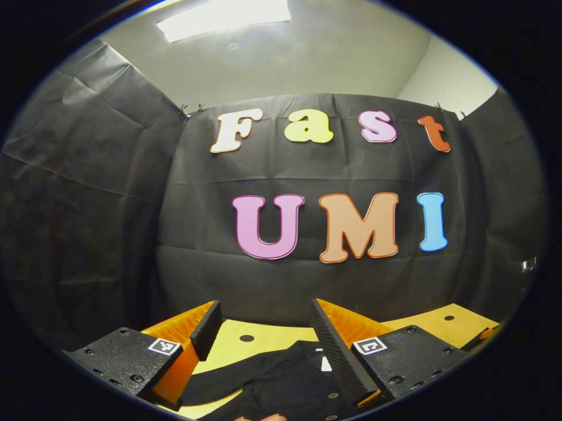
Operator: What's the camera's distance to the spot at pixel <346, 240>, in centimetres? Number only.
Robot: 65.8
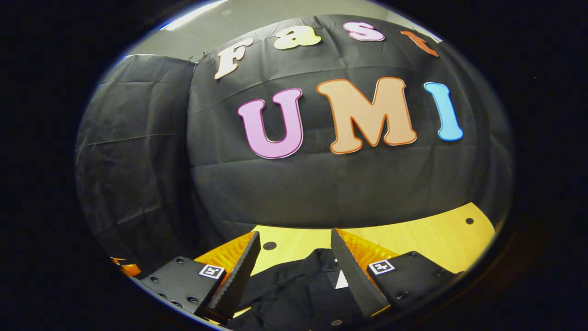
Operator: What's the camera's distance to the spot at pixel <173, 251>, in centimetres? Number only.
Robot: 57.6
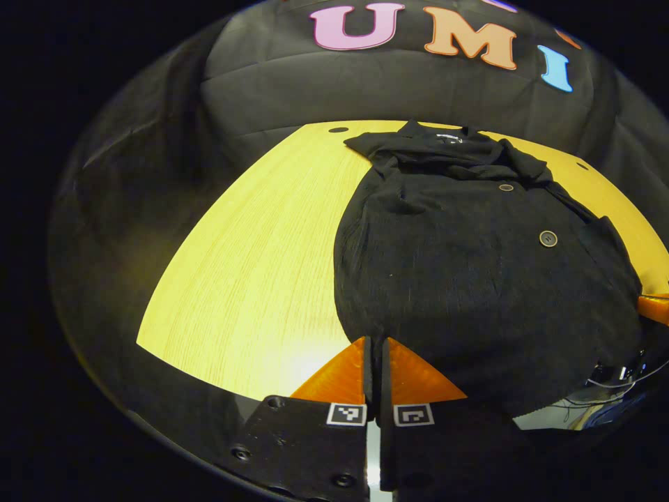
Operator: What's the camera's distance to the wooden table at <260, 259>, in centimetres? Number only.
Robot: 20.2
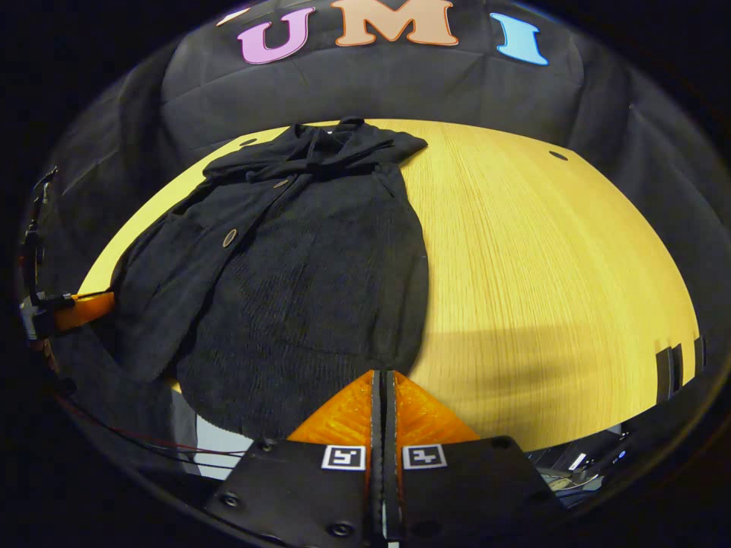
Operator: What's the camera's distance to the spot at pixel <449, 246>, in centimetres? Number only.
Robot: 21.5
